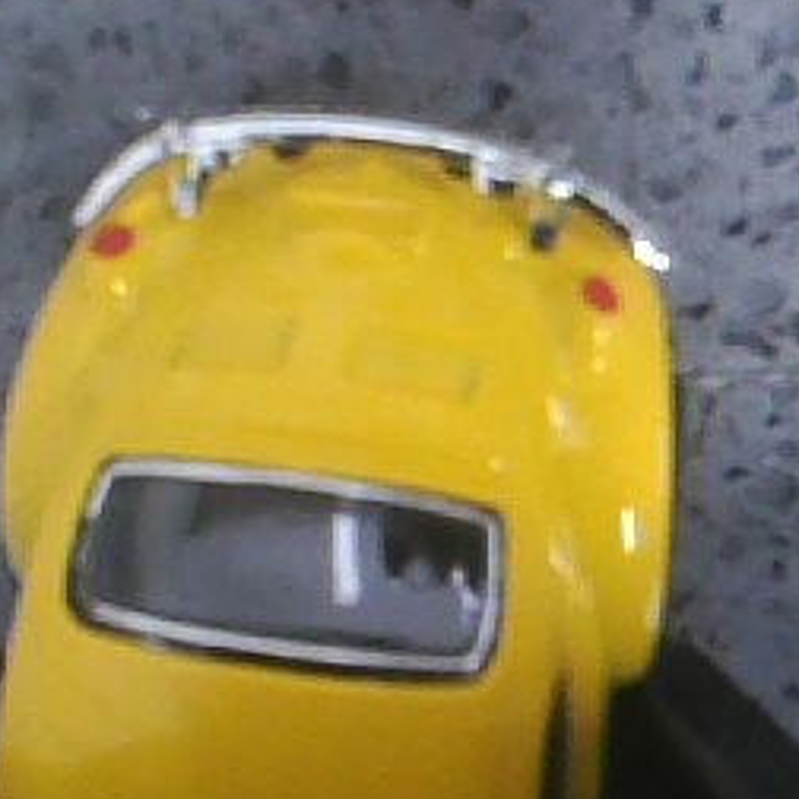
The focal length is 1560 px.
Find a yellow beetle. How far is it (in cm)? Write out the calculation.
Pixel: (340, 432)
Endpoints: (9, 662), (611, 685)
Size in the image = √((611 - 9)² + (685 - 662)²) = 602 px
True size ≈ 3.8 cm
Distance from the camera = focal length × true size / size in the image = 1560 × 3.8 / 602 = 9.8 cm
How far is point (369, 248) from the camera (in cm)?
10.2
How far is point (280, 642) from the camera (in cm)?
9.0
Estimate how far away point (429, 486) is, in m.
0.09
